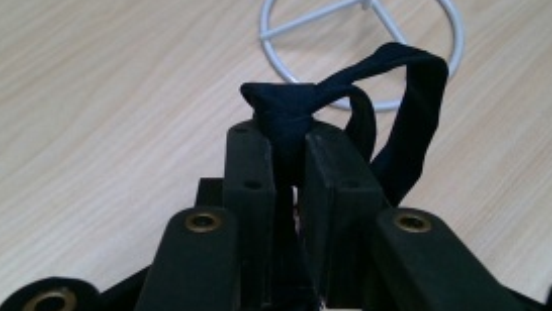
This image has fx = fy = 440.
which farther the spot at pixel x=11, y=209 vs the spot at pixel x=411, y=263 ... the spot at pixel x=11, y=209
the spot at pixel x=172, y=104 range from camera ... 11.0 inches
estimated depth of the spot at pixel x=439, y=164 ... 10.4 inches
